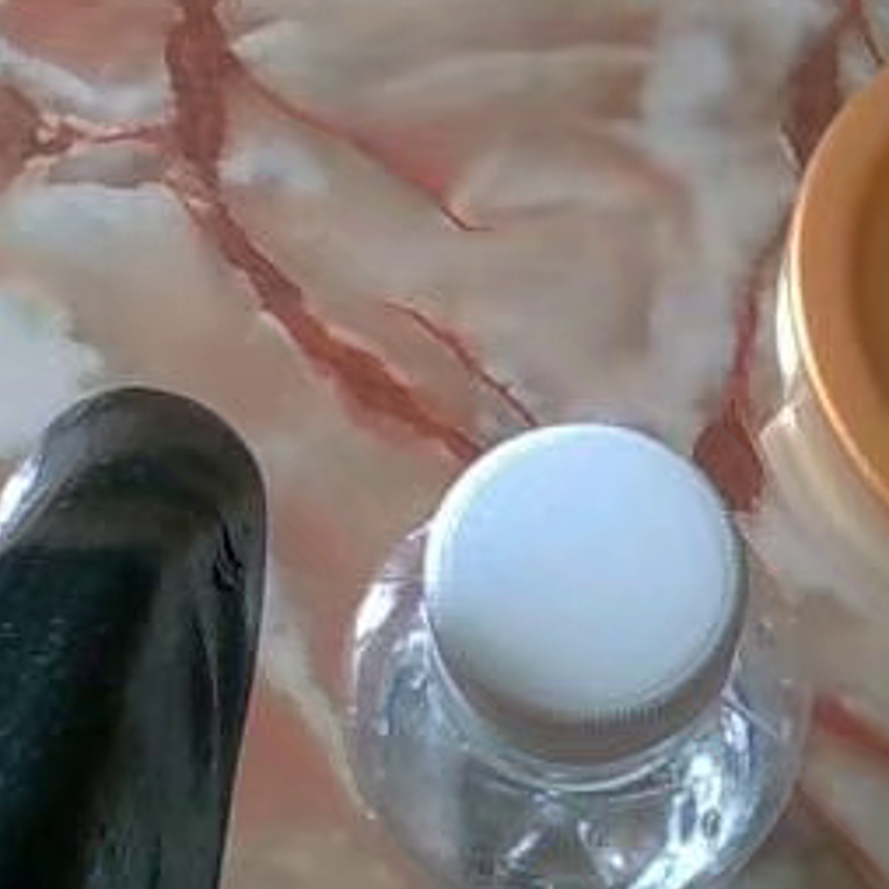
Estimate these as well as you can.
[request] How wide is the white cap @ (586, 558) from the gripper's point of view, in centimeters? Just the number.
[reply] 2.8
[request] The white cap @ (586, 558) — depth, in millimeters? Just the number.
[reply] 128
